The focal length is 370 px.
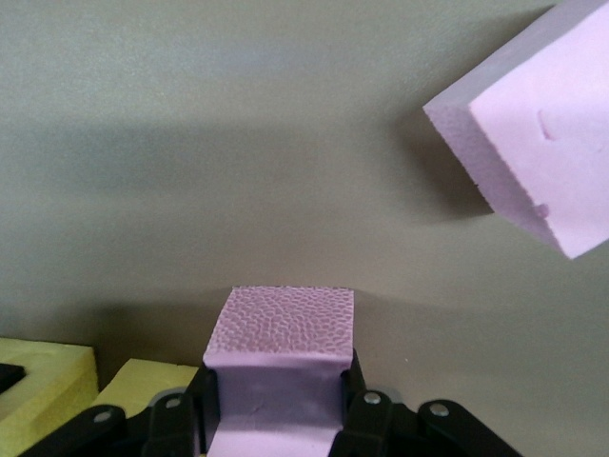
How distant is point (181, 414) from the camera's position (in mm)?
107

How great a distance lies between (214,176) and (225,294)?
0.201ft

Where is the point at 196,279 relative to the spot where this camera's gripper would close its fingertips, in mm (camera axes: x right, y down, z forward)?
(-46, -34, 25)

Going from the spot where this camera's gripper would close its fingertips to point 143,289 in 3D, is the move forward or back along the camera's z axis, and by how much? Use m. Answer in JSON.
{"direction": "forward", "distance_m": 0.029}

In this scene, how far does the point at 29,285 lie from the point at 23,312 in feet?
0.06

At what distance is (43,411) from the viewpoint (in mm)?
167

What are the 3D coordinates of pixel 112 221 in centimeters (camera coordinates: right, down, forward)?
(-9.7, -0.4, 18.2)

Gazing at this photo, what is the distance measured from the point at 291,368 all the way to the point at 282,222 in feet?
0.23

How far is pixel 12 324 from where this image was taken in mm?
206

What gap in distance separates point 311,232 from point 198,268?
0.06m

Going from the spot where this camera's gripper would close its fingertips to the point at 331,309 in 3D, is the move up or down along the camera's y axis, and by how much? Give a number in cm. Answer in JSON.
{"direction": "up", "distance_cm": 2.4}

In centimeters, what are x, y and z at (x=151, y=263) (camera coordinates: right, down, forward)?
(-7.9, 1.7, 18.8)

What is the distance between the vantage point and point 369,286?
0.599ft

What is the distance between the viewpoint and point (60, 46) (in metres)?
0.16

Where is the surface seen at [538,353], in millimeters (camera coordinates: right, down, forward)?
(119, 63, 187)

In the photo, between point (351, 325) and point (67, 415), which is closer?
point (351, 325)

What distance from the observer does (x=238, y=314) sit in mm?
160

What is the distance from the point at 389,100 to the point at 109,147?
12.9 cm

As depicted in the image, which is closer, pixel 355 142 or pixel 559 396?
pixel 355 142

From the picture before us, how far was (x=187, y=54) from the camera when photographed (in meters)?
0.16

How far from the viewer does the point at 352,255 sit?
0.18 metres

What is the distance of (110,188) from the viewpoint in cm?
17.7

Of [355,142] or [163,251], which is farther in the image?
[163,251]

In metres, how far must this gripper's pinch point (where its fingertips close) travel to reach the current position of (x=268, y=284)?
0.04

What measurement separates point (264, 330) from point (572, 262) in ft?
0.48
